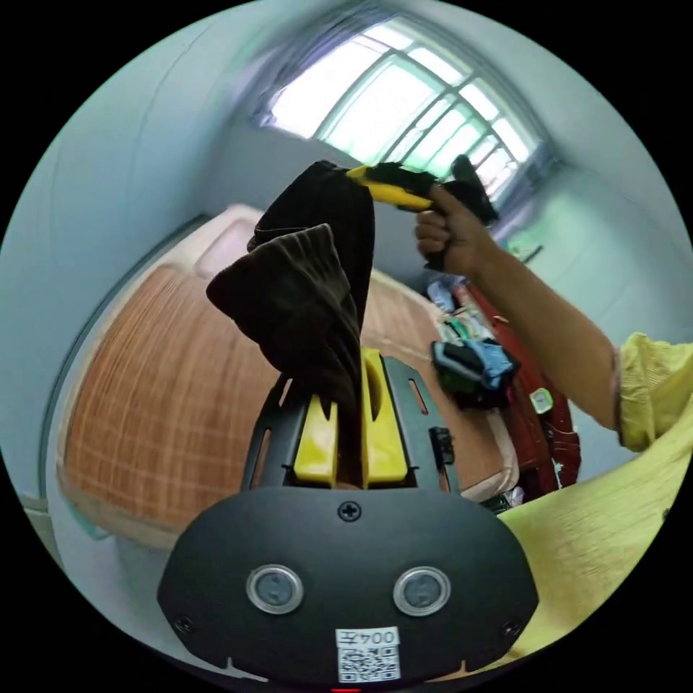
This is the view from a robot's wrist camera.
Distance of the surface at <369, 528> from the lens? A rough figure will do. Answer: 4 centimetres.
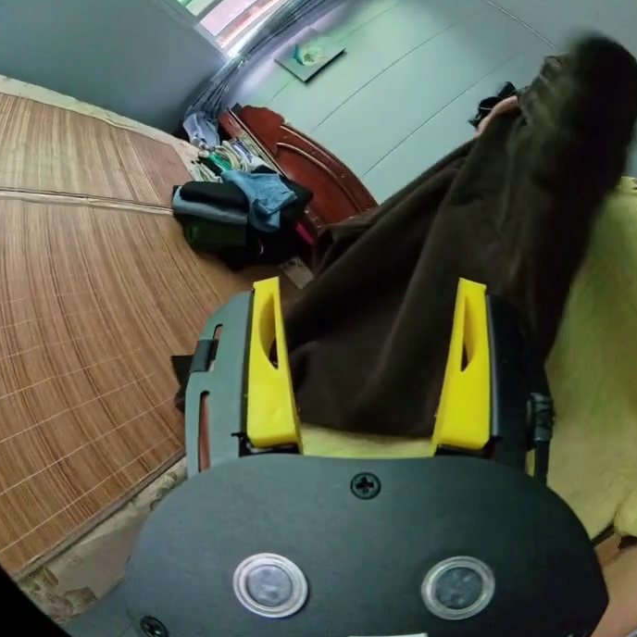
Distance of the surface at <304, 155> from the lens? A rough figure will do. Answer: 147 centimetres.
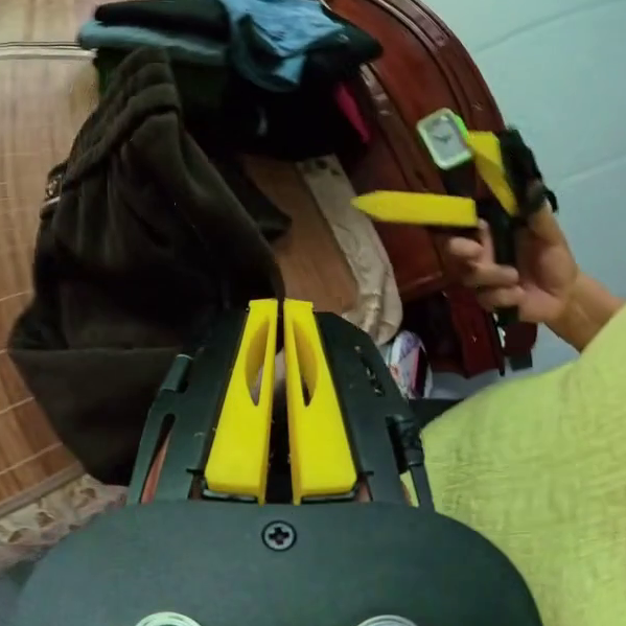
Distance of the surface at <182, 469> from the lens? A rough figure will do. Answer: 6 centimetres.
